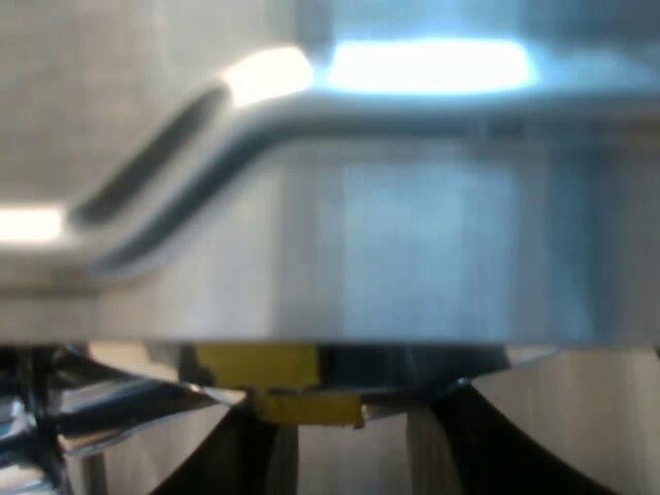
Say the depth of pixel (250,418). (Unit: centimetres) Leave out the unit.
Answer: 8.9
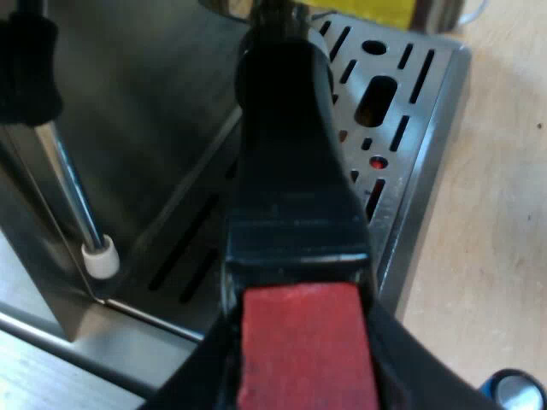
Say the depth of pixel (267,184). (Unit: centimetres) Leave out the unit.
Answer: 9.7
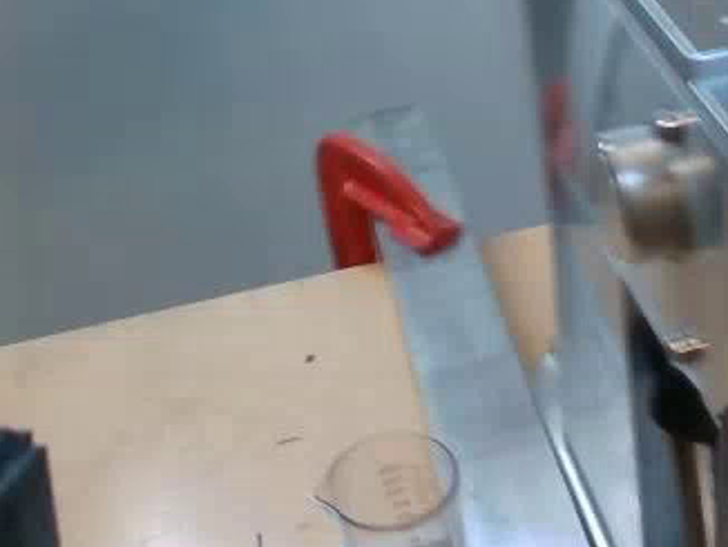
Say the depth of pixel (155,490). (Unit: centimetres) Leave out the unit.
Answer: 70.9
